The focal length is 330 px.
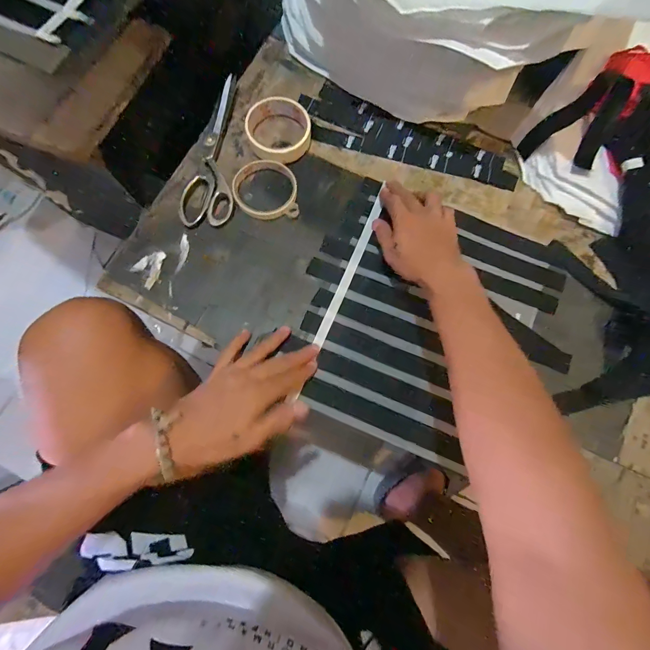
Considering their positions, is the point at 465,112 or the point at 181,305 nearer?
the point at 181,305

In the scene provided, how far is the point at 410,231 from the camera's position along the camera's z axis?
39.7cm

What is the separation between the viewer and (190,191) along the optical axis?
44.4 centimetres

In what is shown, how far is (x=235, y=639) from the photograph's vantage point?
24.3 cm

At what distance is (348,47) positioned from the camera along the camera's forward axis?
1.536ft

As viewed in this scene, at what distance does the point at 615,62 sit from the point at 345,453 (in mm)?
797

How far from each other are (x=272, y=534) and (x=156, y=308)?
1.137 ft

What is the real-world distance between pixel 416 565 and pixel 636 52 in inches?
29.05

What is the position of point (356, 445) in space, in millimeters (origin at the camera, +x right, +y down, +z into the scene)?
(70, 273, 748)

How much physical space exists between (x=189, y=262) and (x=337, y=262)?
19.3 centimetres

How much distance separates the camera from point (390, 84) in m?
0.48

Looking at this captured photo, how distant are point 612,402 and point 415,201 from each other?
1.117ft

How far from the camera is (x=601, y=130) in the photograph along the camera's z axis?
1.469 feet

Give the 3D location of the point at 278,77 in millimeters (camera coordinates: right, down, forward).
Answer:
(-71, -375, 502)

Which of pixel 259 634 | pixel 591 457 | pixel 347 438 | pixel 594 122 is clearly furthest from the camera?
pixel 347 438

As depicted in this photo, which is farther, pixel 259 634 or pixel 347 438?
pixel 347 438

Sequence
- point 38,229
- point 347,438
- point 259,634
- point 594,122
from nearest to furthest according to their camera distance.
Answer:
point 259,634 < point 594,122 < point 347,438 < point 38,229

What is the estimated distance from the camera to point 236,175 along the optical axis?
0.45 metres

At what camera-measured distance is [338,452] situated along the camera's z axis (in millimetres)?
744

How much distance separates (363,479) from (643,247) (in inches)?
24.53

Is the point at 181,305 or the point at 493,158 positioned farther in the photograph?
the point at 493,158

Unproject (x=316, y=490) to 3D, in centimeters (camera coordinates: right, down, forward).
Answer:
(-1.8, 35.9, 71.7)

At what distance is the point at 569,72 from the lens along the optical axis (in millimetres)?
466
